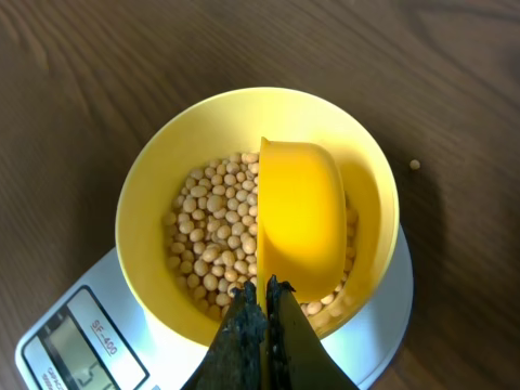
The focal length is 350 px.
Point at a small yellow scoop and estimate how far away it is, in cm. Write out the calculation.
Location: (301, 247)
Edges: (301, 143), (301, 301)
Size in the image = 301 - 143 = 158 px
Physical size ≈ 5.5 cm
Depth = focal length * physical size / size in the image = 350 * 5.5 / 158 = 12.2 cm
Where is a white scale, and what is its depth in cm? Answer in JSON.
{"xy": [89, 348], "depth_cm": 19.7}
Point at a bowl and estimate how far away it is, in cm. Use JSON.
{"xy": [221, 126], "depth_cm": 18.0}
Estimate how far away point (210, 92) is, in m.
0.280
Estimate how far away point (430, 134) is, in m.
0.239
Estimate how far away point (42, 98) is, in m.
0.305
